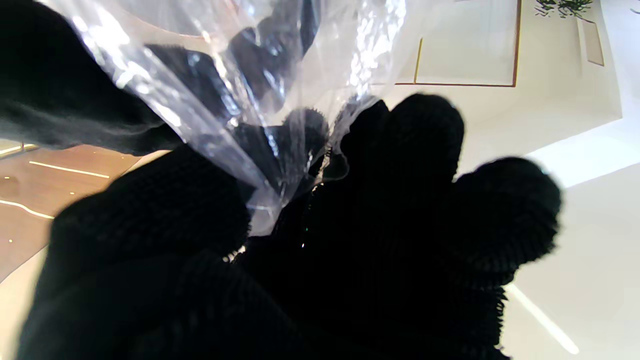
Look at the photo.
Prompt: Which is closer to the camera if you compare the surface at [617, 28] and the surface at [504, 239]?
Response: The surface at [504, 239].

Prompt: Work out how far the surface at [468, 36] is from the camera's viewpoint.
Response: The depth is 0.359 m.

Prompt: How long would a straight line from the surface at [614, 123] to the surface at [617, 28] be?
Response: Roughly 0.143 m.

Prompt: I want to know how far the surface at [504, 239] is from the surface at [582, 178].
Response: Roughly 0.342 m.

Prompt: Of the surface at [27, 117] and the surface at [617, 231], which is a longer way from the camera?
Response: The surface at [617, 231].

